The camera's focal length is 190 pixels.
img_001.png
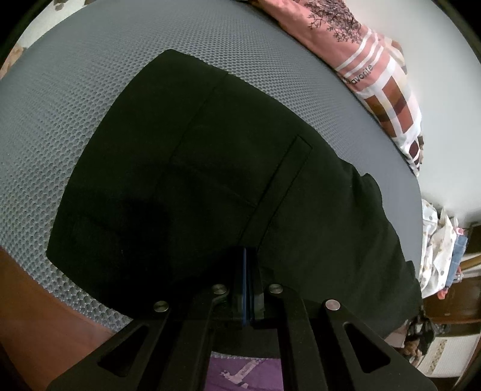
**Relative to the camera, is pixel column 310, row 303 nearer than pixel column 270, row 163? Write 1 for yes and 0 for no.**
1

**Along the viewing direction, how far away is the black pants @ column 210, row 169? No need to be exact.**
117 millimetres.

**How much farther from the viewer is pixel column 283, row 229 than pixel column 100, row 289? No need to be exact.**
The gap is 53 millimetres.

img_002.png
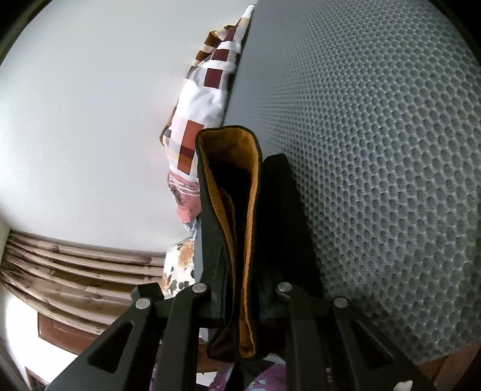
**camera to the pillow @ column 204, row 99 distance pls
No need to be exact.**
I'd say 436 millimetres.

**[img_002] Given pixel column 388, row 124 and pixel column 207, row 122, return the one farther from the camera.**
My answer is pixel column 207, row 122.

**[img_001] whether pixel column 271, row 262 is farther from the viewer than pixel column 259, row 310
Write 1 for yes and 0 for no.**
1

